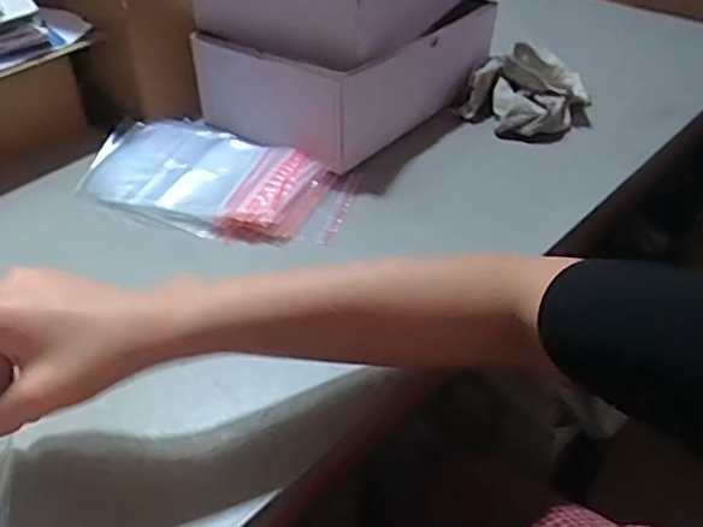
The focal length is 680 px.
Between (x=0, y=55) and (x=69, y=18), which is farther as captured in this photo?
(x=69, y=18)

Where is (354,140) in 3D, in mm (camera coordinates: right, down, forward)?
(4, -184, 1008)

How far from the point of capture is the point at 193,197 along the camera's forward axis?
62.7 cm

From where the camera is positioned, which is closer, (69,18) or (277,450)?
(277,450)

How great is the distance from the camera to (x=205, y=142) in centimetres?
70.0

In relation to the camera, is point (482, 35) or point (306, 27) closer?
point (306, 27)

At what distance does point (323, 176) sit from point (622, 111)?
1.424 ft

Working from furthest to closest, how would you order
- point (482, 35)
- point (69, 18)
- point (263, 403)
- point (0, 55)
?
point (482, 35)
point (69, 18)
point (0, 55)
point (263, 403)

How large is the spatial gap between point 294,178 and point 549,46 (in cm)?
83.6

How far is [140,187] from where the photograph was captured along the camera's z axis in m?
0.65

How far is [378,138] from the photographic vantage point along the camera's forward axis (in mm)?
1003

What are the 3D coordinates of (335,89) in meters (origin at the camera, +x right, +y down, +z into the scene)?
(-0.015, -0.160, 0.624)

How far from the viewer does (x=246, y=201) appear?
1.975 ft

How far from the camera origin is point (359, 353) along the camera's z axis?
42.5 centimetres

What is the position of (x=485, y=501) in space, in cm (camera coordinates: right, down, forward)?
(13.8, 24.4, 69.5)

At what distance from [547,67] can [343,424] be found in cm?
51.4

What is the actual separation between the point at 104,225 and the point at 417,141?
33.7cm

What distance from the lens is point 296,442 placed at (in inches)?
18.18

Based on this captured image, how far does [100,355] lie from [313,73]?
1.188ft

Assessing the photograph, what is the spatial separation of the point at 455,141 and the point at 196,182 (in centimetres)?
28.6

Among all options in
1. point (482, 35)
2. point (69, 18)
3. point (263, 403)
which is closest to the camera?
point (263, 403)

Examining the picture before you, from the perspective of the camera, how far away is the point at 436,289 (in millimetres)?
409

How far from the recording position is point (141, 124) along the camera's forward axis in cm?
68.8
